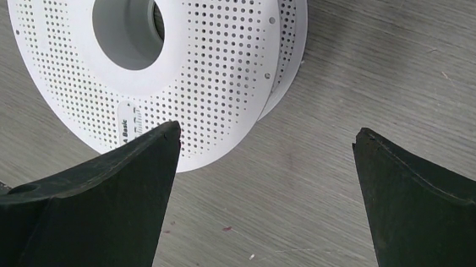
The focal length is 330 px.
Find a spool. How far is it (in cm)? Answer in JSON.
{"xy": [211, 17], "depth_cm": 18.2}
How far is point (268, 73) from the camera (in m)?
0.181
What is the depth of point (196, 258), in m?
0.335
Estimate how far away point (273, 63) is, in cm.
17.8
